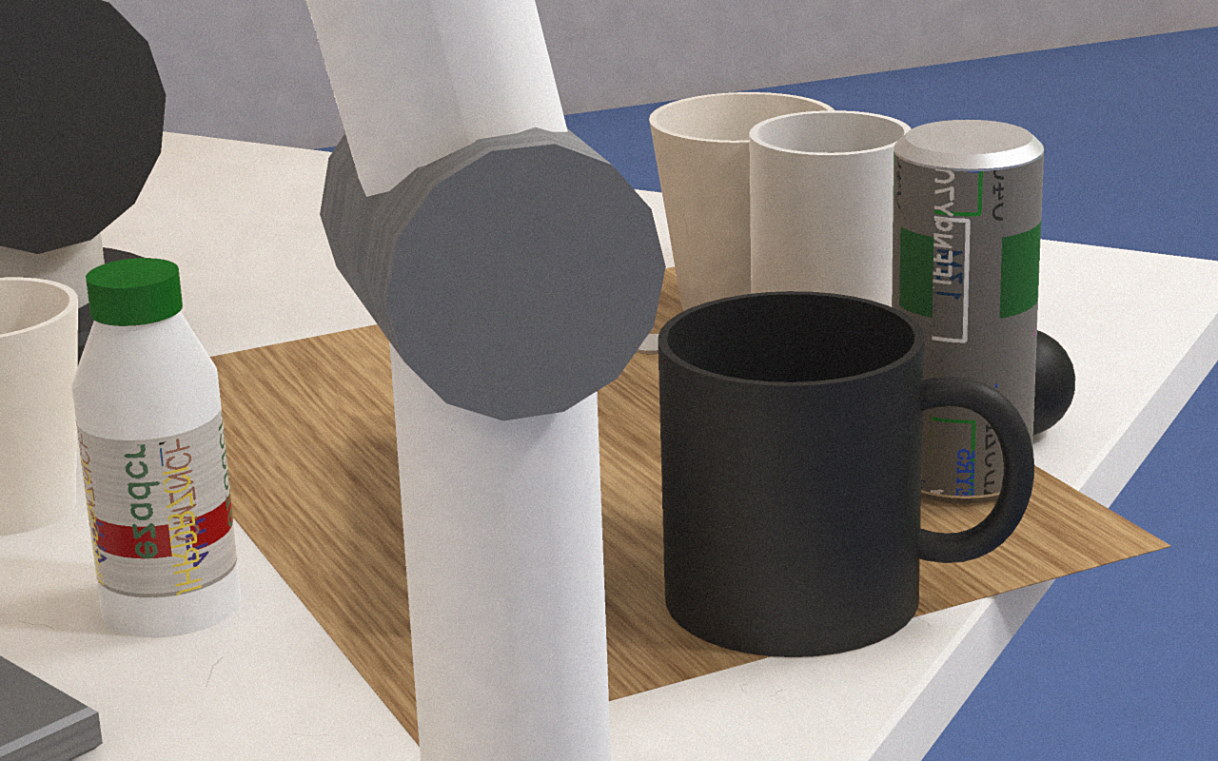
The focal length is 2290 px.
Input: Could you figure out which of the can at 969,283 and the surface at 701,82 is farther away?
Output: The surface at 701,82.
Input: Tell me the distance from the viewpoint to the bottle at 153,458.
Output: 74.8cm.
Input: Quick one: depth of the mug at 809,471?
Output: 71.9cm.
Input: Work out how far the surface at 520,171 is from the camera's viewpoint.
Output: 48.9cm.
Input: Estimate how far the can at 969,283 lies from the bottle at 153,458 in the physical scene.
Output: 28.9cm.
Input: How far away from the viewer does the surface at 432,725 sit?
Output: 56.0cm.
Input: distance between the surface at 516,305 and the mug at 809,471?
Output: 23.9cm.
Input: Is the surface at 706,504 in excess of 200cm from the lens? Return a boolean.
Output: False
